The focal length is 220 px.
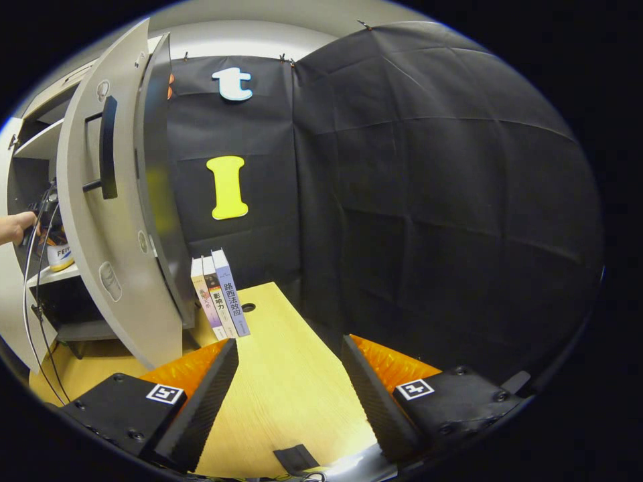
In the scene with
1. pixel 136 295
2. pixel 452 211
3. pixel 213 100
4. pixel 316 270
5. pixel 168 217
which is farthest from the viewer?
pixel 316 270

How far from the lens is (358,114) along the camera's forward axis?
633 mm

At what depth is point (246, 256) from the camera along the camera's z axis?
85.6 cm

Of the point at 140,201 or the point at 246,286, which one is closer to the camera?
the point at 140,201

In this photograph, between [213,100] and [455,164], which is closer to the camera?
[455,164]

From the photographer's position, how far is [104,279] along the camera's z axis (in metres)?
0.124

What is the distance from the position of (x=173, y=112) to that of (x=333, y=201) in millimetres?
782

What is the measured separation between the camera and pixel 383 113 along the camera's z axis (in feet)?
1.852

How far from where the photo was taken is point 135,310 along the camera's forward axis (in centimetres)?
17.5

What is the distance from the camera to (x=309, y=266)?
3.392ft

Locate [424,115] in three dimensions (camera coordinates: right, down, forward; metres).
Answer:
(0.326, -0.412, 0.467)

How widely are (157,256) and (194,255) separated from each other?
1.290ft

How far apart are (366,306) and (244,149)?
0.888m

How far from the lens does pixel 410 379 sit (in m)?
0.077

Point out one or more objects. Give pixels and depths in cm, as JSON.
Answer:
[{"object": "wooden table", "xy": [284, 381], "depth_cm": 36.5}]

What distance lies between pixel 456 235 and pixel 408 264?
0.201 meters

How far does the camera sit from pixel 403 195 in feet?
2.044

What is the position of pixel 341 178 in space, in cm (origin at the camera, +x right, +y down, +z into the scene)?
(8.4, -26.9, 77.9)
